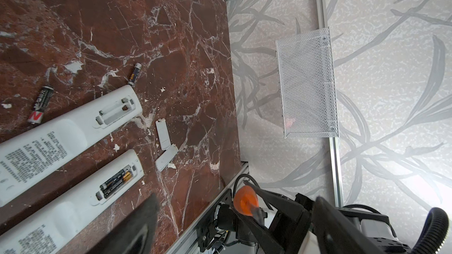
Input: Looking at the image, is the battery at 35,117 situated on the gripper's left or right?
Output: left
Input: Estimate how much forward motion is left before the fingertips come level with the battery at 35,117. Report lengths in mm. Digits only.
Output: 112
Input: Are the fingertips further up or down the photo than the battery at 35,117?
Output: down
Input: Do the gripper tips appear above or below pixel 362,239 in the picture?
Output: above
